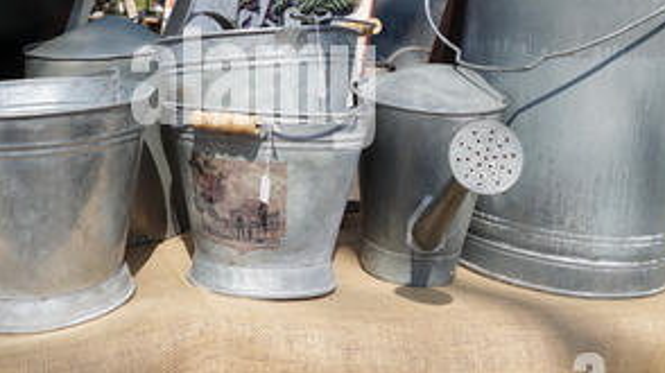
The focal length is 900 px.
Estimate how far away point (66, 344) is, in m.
0.906
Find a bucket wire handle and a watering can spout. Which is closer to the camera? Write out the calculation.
Bucket wire handle: pixel (586, 44), depth ≈ 100.2 cm
Watering can spout: pixel (471, 175), depth ≈ 90.4 cm
Compare the depths: 90.4 < 100.2
Closer: watering can spout
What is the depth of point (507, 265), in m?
1.093
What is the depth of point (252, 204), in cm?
97.9
